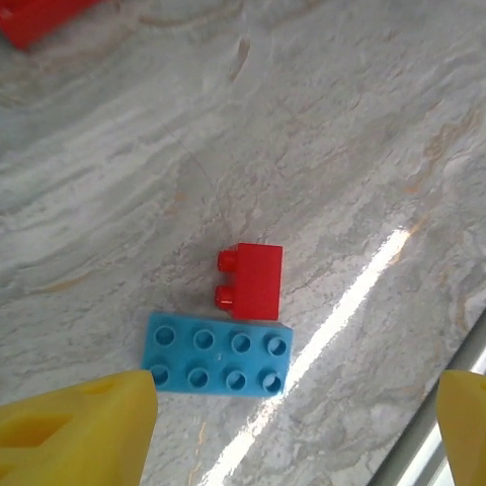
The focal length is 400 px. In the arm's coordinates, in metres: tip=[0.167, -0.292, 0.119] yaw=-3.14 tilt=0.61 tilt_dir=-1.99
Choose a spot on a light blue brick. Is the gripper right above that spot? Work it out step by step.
Light blue brick: at (217, 352)
Where the gripper would land: (244, 344)
Gap right in the picture ≈ -0.011 m
Gap up in the picture ≈ -0.004 m
Picture right, in the arm's axes = (cos(yaw), sin(yaw)) = (cos(-3.14), sin(-3.14)) = (-1.000, -0.002)
Picture up, in the arm's axes = (-sin(yaw), cos(yaw)) = (0.002, -1.000)
Move = gap right × picture right + gap up × picture up = -0.011 × (-1.000, -0.002) + (-0.004) × (0.002, -1.000) = (0.011, 0.004) m
New position = tip + move = (0.167, -0.292) + (0.011, 0.004) = (0.178, -0.288) m
Length of the move = √(0.011² + 0.004²) = 0.012 m
Lined up (within 0.02 m)? 0.012 < 0.02, so yes
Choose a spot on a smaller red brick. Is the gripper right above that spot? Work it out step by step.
Smaller red brick: at (251, 280)
Where the gripper would land: (244, 344)
Gap right in the picture ≈ 0.001 m
Gap up in the picture ≈ 0.027 m
Picture right, in the arm's axes = (cos(yaw), sin(yaw)) = (cos(-3.14), sin(-3.14)) = (-1.000, -0.002)
Picture up, in the arm's axes = (-sin(yaw), cos(yaw)) = (0.002, -1.000)
Move = gap right × picture right + gap up × picture up = 0.001 × (-1.000, -0.002) + 0.027 × (0.002, -1.000) = (-0.001, -0.027) m
New position = tip + move = (0.167, -0.292) + (-0.001, -0.027) = (0.166, -0.319) m
Length of the move = √((-0.001)² + (-0.027)²) = 0.027 m
Lined up (within 0.02 m)? 0.027 ≥ 0.02, so no
